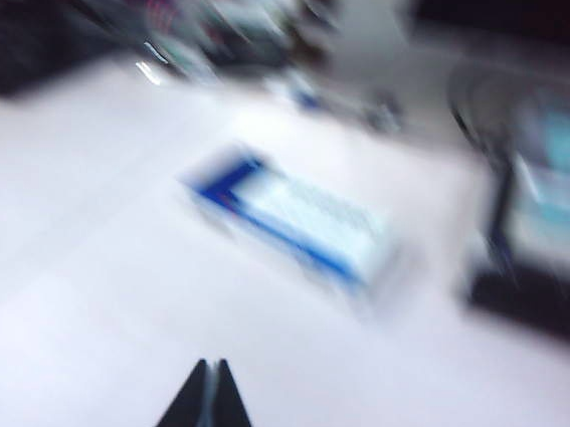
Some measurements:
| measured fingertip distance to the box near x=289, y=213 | 31.7 centimeters |
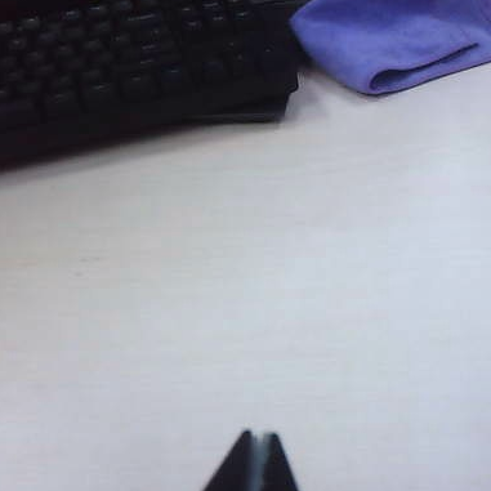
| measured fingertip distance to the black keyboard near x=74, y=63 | 36.3 centimeters |
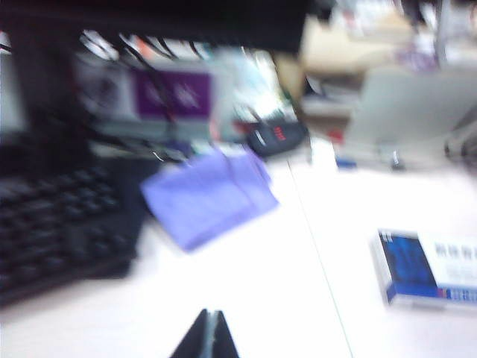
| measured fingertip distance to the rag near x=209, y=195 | 37.7 centimeters |
